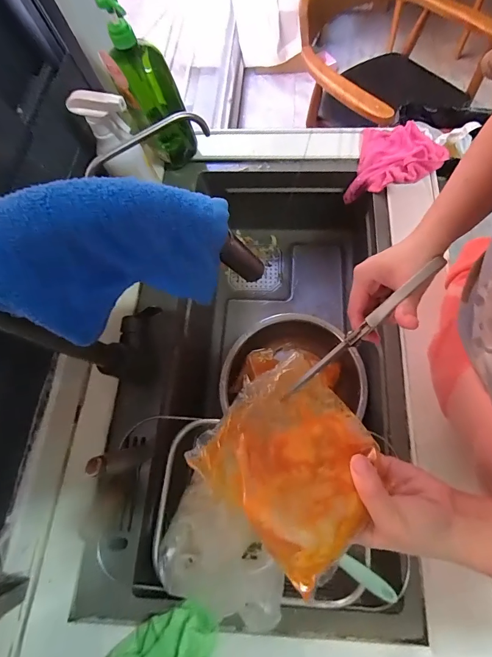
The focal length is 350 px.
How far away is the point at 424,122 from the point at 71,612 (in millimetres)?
1107

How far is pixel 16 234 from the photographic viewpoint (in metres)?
0.225

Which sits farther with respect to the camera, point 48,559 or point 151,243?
point 48,559

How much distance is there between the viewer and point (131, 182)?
23.4cm

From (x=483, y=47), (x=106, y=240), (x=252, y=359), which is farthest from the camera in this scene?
(x=483, y=47)

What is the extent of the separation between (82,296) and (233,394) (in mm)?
454

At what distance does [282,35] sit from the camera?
150.6 cm

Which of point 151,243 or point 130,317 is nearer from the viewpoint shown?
point 151,243

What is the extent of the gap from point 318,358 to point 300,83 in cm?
169.7

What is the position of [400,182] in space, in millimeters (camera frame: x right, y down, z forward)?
(292, -281, 600)

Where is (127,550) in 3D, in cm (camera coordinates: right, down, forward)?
(-15.7, 29.6, 55.1)

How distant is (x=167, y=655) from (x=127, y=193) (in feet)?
1.736

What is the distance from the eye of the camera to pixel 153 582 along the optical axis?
21.06 inches

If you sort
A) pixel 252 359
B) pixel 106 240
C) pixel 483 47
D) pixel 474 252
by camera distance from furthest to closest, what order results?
pixel 483 47
pixel 252 359
pixel 474 252
pixel 106 240

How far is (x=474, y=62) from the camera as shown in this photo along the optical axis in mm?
1510

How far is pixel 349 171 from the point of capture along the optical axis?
25.55 inches

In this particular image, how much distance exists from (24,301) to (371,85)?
1.522 m

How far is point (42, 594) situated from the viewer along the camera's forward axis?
534 mm

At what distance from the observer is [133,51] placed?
20.06 inches

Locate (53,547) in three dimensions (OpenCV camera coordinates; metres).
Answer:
(-0.251, 0.283, 0.546)

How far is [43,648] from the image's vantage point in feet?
1.709

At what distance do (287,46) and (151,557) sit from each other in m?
2.021

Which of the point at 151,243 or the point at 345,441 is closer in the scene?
the point at 151,243
